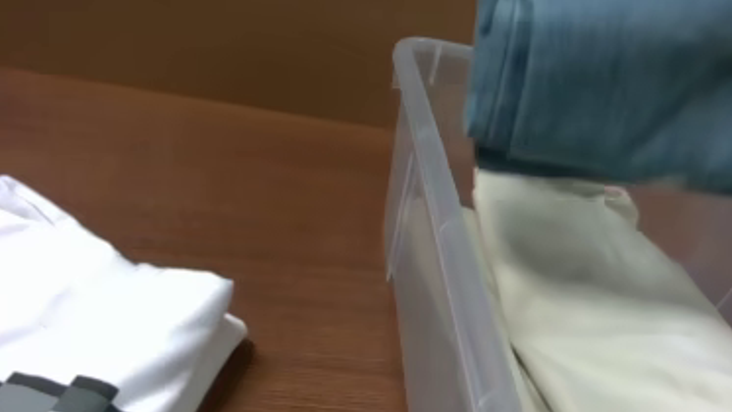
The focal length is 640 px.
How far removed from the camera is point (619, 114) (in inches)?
11.87

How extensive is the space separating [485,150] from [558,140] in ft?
0.12

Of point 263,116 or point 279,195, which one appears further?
point 263,116

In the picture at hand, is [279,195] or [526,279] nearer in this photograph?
[526,279]

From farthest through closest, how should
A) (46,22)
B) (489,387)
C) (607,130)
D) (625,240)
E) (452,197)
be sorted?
1. (46,22)
2. (625,240)
3. (607,130)
4. (452,197)
5. (489,387)

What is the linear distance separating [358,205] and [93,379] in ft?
0.87

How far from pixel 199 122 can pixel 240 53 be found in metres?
0.07

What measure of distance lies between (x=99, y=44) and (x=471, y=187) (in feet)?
1.16

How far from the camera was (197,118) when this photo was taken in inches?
22.07

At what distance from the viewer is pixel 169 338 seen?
0.28 meters

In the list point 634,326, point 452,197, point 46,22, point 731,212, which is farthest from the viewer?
point 46,22

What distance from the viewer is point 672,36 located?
0.931 feet

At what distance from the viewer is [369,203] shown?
0.49 meters

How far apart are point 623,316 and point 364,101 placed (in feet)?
1.12

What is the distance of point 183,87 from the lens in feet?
1.95

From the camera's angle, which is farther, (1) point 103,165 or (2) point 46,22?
(2) point 46,22

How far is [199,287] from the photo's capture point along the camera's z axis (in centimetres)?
30.6

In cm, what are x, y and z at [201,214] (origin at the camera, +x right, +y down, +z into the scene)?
(-11.2, 0.6, 43.8)

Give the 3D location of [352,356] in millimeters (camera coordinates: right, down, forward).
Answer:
(-7, 83, 348)

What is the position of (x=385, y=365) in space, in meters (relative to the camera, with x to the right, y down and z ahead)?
(0.011, 0.088, 0.347)

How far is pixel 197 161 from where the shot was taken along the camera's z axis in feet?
1.63

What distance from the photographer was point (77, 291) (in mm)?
298

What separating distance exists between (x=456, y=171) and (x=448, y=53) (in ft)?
0.27
